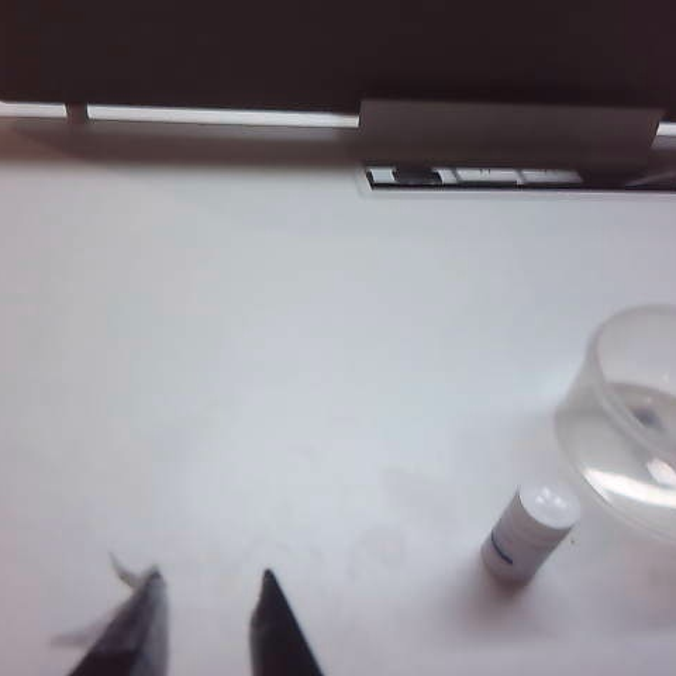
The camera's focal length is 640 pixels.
how far in front of the tool tip is the bottle at pixel column 531, row 533, along the approach
(A) 27 cm
(B) 18 cm
(B)
Which direction and how far sideways to align the fingertips with the bottle at pixel column 531, row 533?
(A) 14 cm right
(B) 14 cm left
(A)
